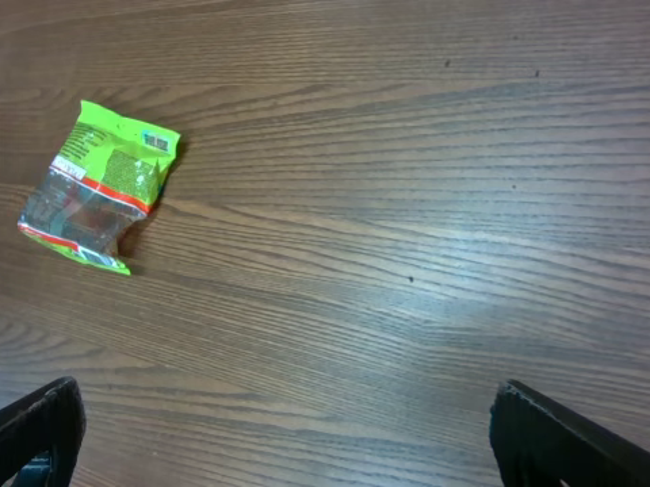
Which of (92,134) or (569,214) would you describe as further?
(92,134)

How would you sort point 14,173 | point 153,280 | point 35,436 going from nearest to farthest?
point 35,436
point 153,280
point 14,173

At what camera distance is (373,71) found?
0.390 m

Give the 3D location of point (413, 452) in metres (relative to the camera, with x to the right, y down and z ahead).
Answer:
(0.067, 0.160, 0.343)

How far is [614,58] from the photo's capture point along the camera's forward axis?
338mm

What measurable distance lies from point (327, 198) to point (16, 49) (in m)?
0.481

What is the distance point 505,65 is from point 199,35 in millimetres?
300

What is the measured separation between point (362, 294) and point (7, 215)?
446 millimetres

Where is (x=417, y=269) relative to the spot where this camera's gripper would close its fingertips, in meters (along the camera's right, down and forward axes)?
(0.082, -0.013, 0.265)

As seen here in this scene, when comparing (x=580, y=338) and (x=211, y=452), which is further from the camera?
(x=211, y=452)

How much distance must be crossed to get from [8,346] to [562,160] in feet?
1.930

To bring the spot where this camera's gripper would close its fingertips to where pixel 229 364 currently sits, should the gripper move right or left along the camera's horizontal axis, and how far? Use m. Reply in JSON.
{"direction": "left", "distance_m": 0.079}

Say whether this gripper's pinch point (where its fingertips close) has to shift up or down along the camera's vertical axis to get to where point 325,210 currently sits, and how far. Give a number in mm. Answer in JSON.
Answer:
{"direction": "up", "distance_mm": 63}

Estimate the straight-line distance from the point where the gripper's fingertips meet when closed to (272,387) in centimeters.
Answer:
30.3

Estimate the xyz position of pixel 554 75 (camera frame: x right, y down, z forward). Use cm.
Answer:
(17.3, -12.8, 34.8)

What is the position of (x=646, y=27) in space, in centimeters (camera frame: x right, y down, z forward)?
(23.0, -15.5, 33.5)

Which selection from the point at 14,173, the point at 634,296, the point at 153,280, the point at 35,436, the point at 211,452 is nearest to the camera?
the point at 35,436

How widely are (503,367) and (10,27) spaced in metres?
0.701

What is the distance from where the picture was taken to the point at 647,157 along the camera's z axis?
325 mm

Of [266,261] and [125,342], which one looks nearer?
[266,261]

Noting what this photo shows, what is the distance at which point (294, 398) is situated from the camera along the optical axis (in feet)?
1.229

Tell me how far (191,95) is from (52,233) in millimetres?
197

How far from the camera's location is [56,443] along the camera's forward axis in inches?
3.16

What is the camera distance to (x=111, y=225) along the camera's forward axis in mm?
415

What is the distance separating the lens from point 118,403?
42.5 centimetres

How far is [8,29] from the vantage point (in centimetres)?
54.5

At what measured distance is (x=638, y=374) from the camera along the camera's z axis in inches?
12.24
